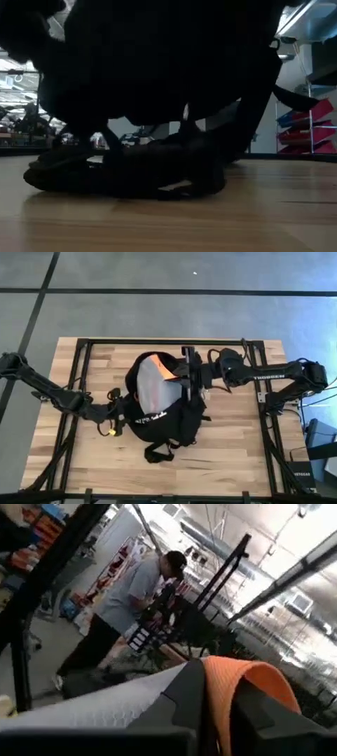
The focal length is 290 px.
The camera is separated from the person at (x=124, y=605) by 259.5 centimeters.
Measured from the camera, the surface at (x=43, y=700) is 257.6 centimeters away.
The surface at (x=199, y=686) appears at a camera distance of 7.9 centimeters.
In terms of distance to the camera, between the surface at (x=104, y=638) and the surface at (x=247, y=680) the larger belongs to the surface at (x=104, y=638).
Between the surface at (x=67, y=737) and the surface at (x=215, y=667), the one more in the foreground is the surface at (x=67, y=737).
The direct distance between the surface at (x=104, y=638) and the person at (x=124, y=605) works out to 37.9 centimeters.
The z-distance from the camera to the surface at (x=200, y=700) is 7.1 centimeters.
